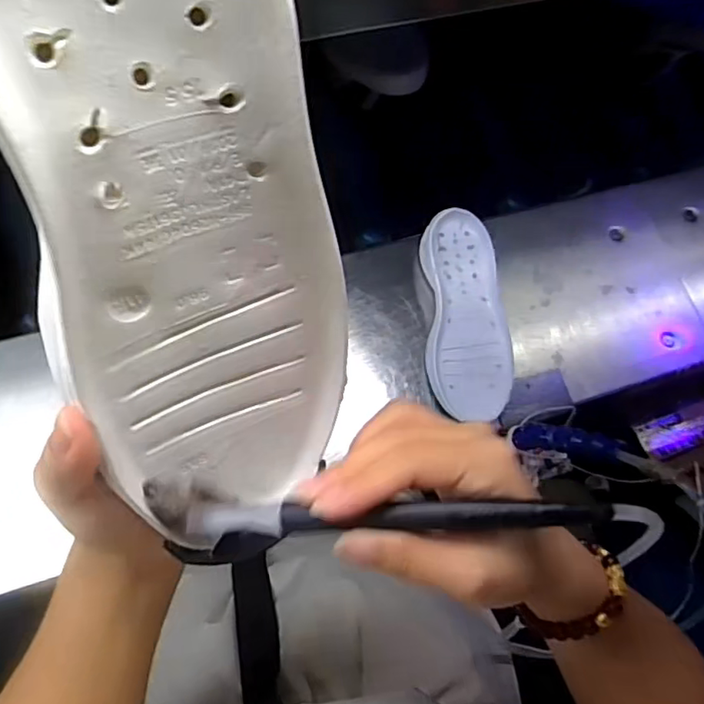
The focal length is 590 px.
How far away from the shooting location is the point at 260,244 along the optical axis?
212mm

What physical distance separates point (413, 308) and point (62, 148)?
490mm

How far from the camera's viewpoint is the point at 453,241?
0.625 meters

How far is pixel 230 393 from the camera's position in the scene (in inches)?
9.47

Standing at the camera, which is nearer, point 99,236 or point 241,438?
point 99,236

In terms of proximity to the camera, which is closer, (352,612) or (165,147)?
(165,147)

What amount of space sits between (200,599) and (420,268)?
0.378 meters

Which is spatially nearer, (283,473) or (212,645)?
(283,473)

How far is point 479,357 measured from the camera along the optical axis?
23.60 inches

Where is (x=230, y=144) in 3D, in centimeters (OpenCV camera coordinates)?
(-3.8, -6.4, 18.7)

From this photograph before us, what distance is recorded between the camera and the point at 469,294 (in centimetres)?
61.1

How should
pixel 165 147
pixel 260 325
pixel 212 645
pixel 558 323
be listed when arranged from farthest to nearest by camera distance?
1. pixel 558 323
2. pixel 212 645
3. pixel 260 325
4. pixel 165 147

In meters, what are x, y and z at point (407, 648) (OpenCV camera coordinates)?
(0.040, 0.210, 0.417)

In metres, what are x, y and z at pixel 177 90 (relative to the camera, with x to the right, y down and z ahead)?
(-0.050, -0.075, 0.173)

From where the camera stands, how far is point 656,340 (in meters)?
0.647

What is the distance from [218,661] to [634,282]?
0.561 metres

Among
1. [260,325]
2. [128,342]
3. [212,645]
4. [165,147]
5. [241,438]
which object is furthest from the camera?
[212,645]

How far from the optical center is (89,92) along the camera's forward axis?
0.532ft

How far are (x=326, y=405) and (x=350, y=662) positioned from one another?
0.793ft

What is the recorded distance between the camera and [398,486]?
21.8 centimetres

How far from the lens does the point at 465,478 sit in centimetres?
21.8

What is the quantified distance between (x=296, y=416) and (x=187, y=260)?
0.087 metres

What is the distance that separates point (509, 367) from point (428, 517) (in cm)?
39.3
